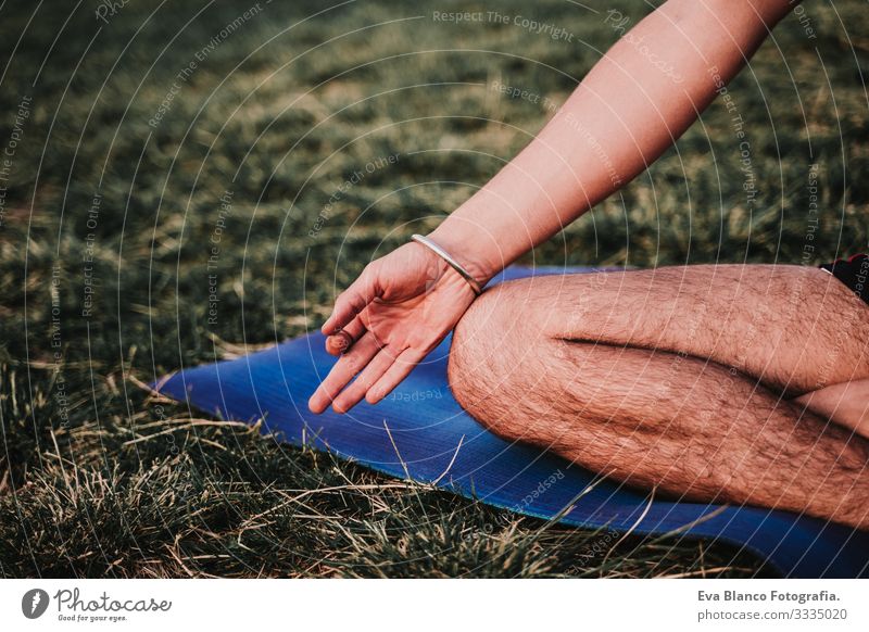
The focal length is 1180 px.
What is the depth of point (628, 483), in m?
0.855
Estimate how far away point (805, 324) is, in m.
0.853
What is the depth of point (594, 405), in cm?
83.1
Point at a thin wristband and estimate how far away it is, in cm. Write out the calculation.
Location: (449, 261)
Opposite edges: (412, 235), (481, 290)
Span in the image = √((481 − 412)² + (290 − 235)²) = 88 px
True span ≈ 6.6 cm
Distance = focal length × true span / span in the image = 1180 × 6.6 / 88 = 88.5 cm
